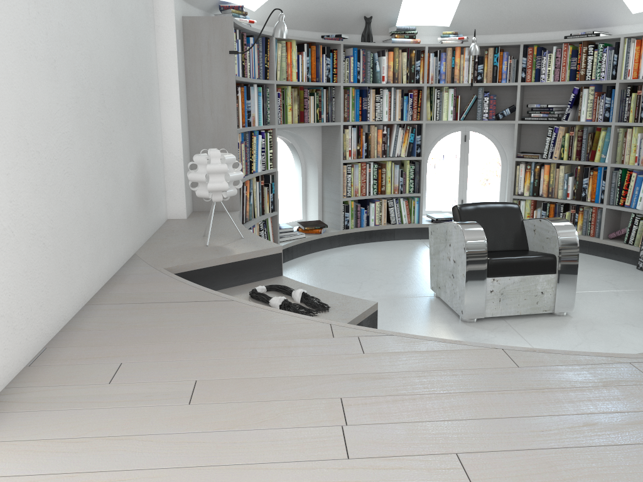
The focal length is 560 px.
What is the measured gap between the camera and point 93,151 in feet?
7.65

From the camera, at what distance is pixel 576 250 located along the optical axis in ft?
12.5

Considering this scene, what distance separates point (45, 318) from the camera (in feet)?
6.00

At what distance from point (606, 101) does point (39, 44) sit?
495 centimetres

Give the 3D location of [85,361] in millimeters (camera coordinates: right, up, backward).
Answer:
(-727, -421, -1711)

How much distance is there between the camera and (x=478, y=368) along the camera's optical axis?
5.42ft

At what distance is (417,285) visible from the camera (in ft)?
15.0

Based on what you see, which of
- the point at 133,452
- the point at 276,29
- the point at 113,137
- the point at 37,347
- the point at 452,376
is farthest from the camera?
the point at 276,29

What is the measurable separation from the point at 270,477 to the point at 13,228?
1.05 meters

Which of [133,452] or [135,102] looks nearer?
[133,452]

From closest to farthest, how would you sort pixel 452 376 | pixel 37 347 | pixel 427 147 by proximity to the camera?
1. pixel 452 376
2. pixel 37 347
3. pixel 427 147

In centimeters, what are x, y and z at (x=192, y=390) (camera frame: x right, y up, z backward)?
(-36, -46, -153)

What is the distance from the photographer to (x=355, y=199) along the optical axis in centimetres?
615

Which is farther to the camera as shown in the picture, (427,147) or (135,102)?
(427,147)

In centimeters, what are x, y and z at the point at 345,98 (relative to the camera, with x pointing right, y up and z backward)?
(24, 127, -560)

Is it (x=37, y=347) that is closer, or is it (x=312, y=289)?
(x=37, y=347)

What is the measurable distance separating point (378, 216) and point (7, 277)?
15.2 feet

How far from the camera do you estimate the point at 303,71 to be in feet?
17.0

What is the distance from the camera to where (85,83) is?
225cm

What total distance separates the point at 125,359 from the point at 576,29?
548cm

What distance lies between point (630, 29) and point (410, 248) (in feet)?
9.54

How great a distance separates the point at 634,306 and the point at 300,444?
364cm

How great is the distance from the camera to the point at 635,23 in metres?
5.16
